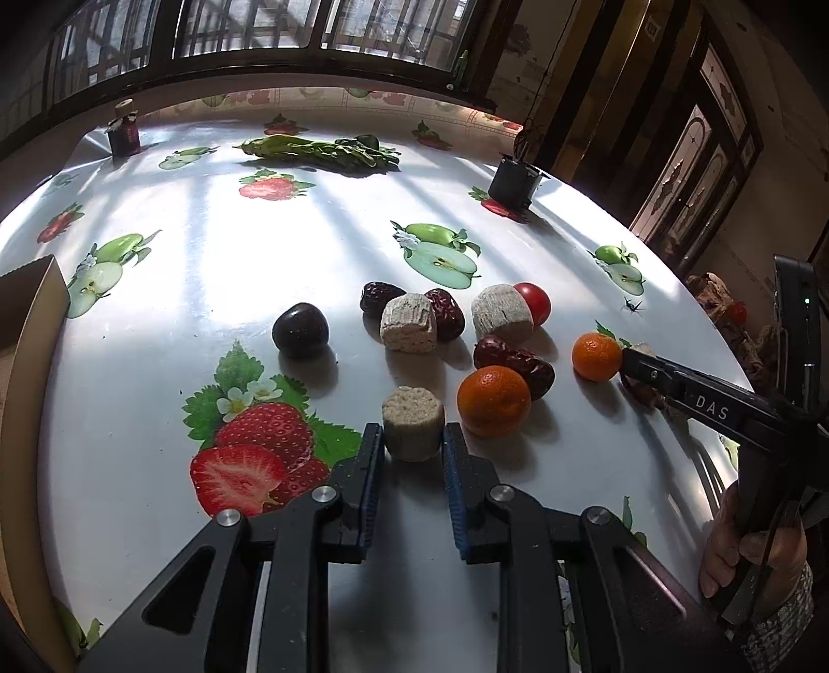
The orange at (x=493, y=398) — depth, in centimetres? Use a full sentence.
Relative to the camera, the orange at (x=493, y=398) sits at a depth of 13.1 cm.
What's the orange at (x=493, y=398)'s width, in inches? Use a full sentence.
The physical width of the orange at (x=493, y=398) comes out to 1.3 in.
